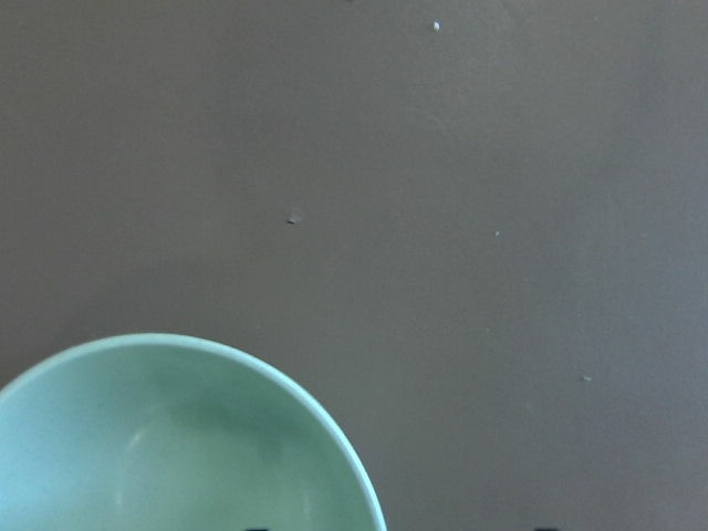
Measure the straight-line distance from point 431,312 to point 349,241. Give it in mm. approximately 42 mm
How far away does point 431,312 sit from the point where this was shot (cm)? approximately 19.8 cm
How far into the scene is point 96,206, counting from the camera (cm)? approximately 20.6 cm
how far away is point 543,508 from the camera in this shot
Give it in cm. approximately 19.1 cm
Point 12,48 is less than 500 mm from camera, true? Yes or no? yes
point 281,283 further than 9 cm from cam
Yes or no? yes
